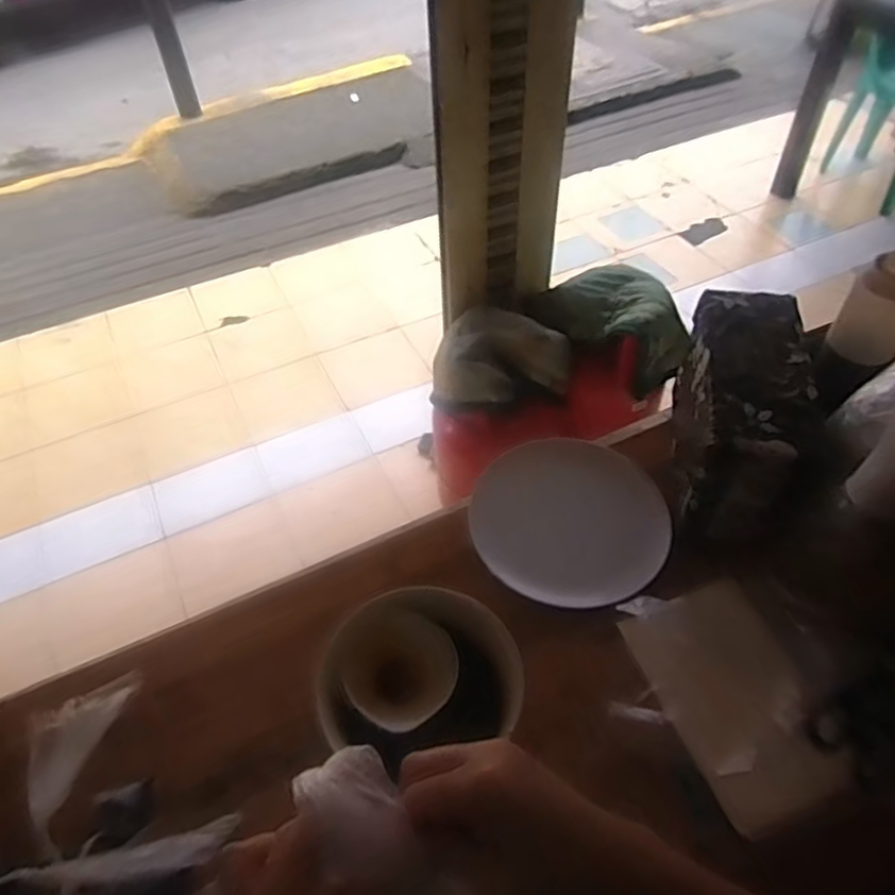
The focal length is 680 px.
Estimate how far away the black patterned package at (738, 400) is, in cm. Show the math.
Endpoints: (745, 292), (745, 539)
Real size ≈ 26.9 cm
Size in the image = 539 - 292 = 247 px
Distance = focal length · real size / size in the image = 680 · 26.9 / 247 = 74.1 cm
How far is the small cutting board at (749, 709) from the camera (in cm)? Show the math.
Endpoints: (675, 597), (807, 812)
Real size ≈ 23.4 cm
Size in the image = √((807 - 675)² + (812 - 597)²) = 252 px
Distance = focal length · real size / size in the image = 680 · 23.4 / 252 = 63.1 cm
